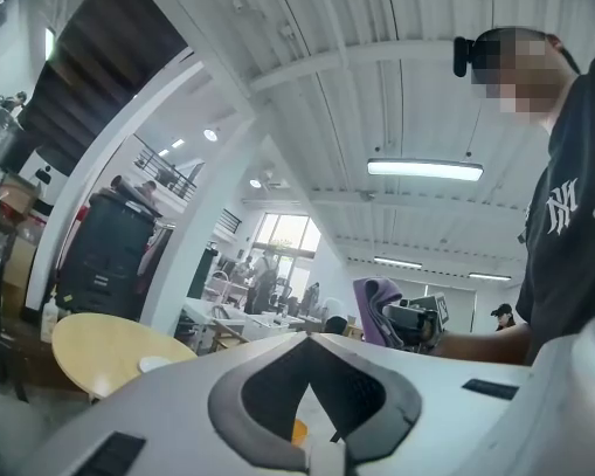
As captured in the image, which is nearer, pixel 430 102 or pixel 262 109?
pixel 430 102

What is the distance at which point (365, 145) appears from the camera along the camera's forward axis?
5.933ft

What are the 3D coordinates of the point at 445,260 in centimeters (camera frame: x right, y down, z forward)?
(333.7, 47.9, 319.0)

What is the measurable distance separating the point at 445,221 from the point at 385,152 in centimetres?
173.2

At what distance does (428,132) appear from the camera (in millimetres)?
1343

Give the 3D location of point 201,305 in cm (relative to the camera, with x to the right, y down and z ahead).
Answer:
(-82.1, 56.6, 135.3)

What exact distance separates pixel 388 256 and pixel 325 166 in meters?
2.786

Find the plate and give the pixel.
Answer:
(153, 364)

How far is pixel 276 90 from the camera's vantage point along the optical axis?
151.6 centimetres

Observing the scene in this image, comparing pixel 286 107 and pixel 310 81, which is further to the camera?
pixel 286 107

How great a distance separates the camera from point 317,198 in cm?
279.6

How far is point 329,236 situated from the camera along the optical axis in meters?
3.930

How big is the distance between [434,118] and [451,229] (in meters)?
2.211

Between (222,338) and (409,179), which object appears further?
(409,179)

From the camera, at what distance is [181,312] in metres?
1.155

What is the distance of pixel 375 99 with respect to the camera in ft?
4.260

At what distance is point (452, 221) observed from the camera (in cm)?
231.0

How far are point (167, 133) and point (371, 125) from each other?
22.050 ft
